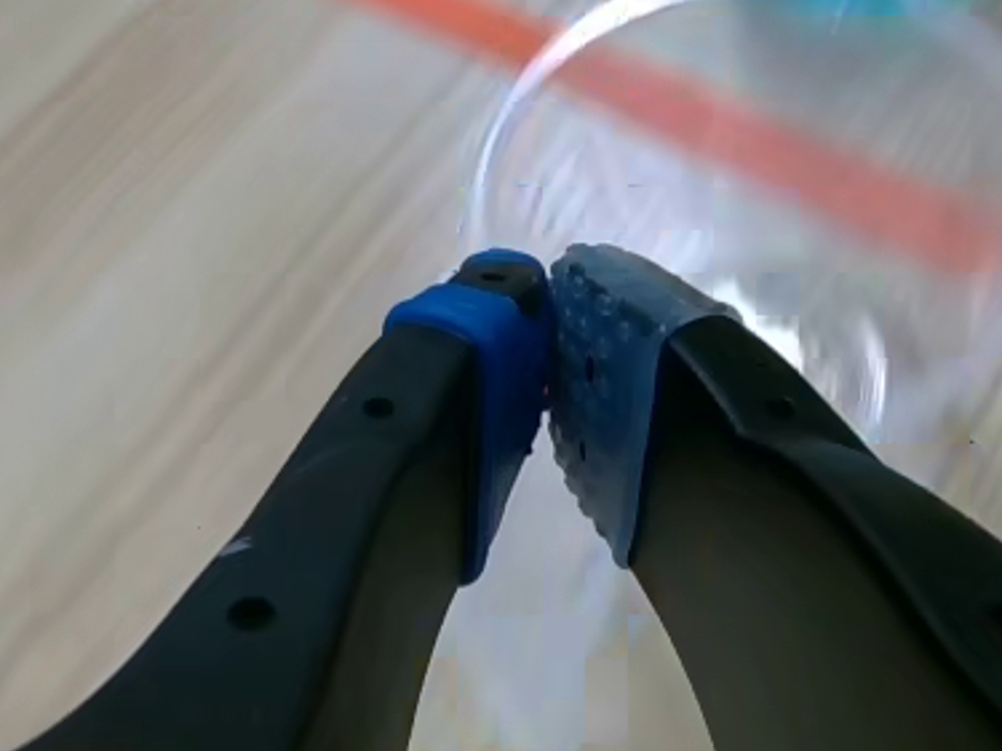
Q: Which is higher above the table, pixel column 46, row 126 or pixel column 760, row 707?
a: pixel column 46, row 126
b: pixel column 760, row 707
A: b
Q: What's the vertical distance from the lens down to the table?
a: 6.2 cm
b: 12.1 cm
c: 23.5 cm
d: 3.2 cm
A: c
